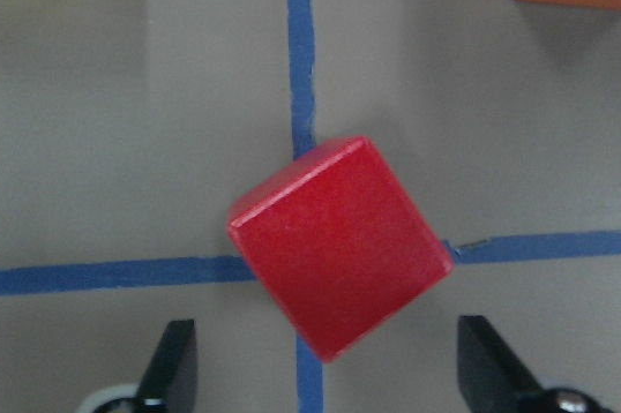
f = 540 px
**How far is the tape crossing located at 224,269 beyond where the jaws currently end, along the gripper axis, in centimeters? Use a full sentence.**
Counting only the direction the gripper points, the tape crossing located at 224,269 is ahead of the jaw tips by 4.1 centimeters.

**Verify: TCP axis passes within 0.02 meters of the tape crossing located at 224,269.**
No

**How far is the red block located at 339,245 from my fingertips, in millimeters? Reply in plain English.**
Straight-line range from the fingertips to the red block located at 339,245: 31 millimeters.

